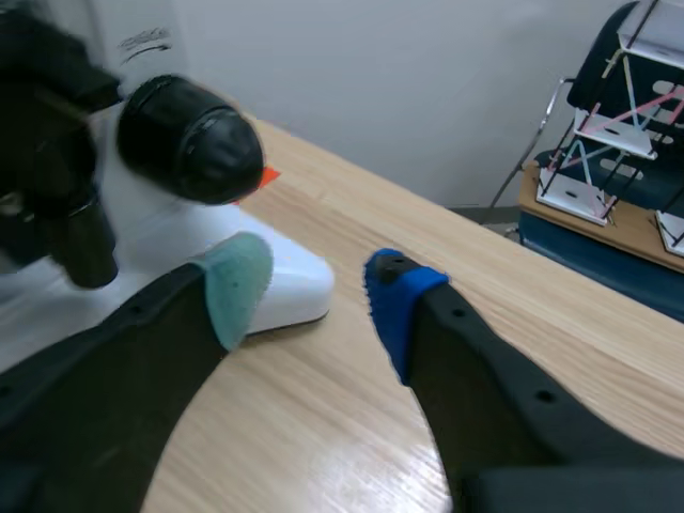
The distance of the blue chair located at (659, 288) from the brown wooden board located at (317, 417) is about 39 inches.
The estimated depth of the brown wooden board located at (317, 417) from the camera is 10 inches.
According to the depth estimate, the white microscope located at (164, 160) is 8 inches from the camera.
